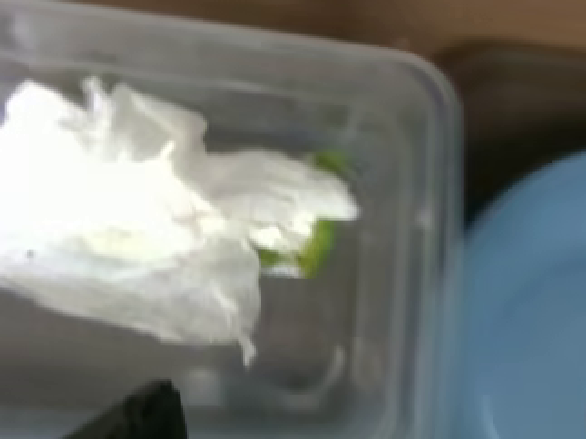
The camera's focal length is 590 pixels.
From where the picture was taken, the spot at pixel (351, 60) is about 7.2 inches away.
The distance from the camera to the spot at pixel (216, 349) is 10.2 inches.
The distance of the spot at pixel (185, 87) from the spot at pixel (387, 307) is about 4.8 inches.
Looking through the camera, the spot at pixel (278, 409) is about 10.1 inches away.
